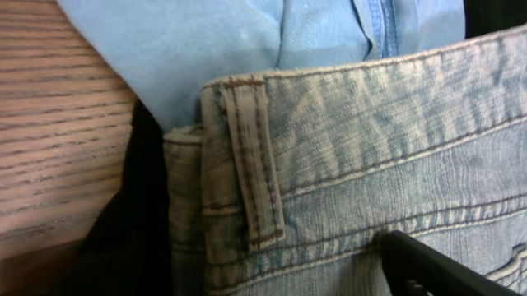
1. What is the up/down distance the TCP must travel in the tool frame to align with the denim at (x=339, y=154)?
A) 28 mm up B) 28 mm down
A)
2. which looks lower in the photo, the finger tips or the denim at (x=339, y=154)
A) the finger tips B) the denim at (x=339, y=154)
A)
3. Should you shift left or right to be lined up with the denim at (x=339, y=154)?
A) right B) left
A)
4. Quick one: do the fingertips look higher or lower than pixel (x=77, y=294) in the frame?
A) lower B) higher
B)
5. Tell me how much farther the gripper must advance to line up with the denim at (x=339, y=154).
15 mm
